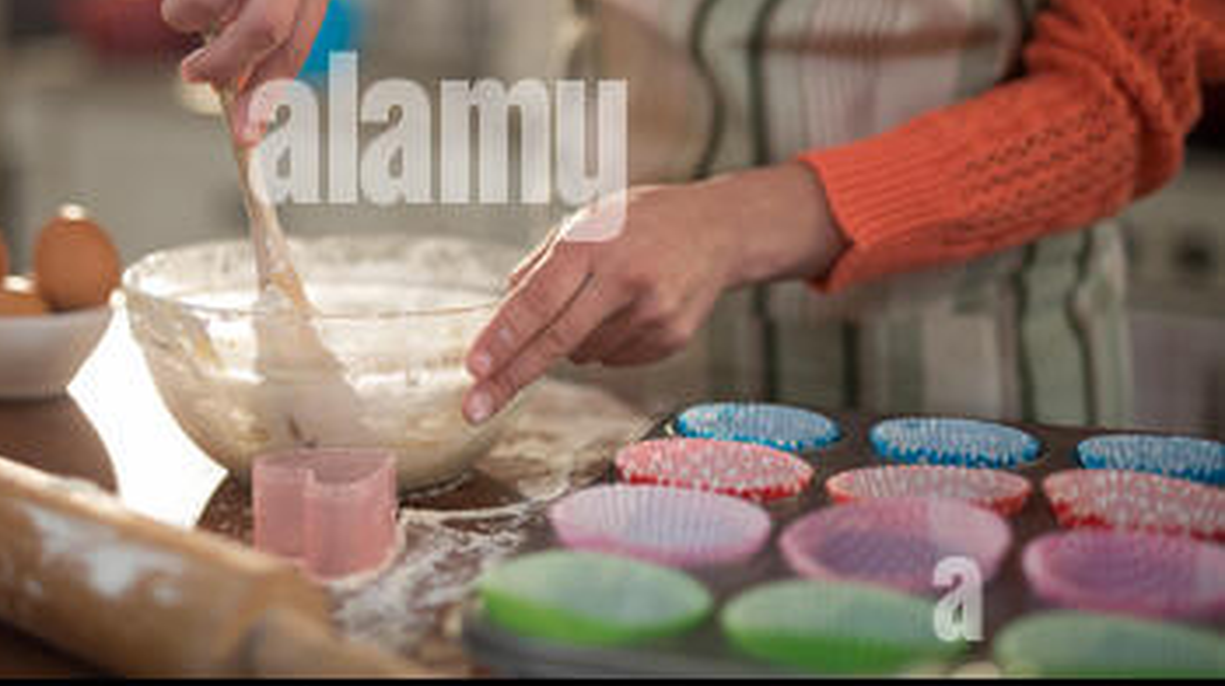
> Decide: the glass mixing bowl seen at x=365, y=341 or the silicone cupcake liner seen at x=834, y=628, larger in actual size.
Larger one: the glass mixing bowl.
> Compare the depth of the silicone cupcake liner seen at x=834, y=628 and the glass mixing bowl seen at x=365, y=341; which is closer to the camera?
The silicone cupcake liner is nearer the lens.
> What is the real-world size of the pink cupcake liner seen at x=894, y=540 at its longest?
around 3.3 in
